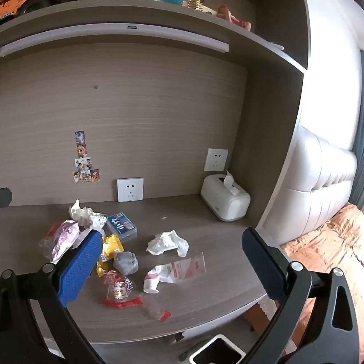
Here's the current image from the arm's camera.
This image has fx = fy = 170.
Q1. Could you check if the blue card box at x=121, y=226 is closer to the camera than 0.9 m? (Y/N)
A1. Y.

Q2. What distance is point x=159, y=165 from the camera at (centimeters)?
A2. About 54.4 cm.

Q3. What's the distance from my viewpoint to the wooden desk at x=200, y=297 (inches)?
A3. About 12.0 in.

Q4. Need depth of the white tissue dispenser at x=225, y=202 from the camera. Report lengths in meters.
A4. About 0.512 m.

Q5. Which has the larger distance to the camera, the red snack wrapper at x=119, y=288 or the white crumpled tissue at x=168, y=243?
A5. The white crumpled tissue.

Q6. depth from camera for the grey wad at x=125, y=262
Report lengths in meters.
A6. About 0.317 m.

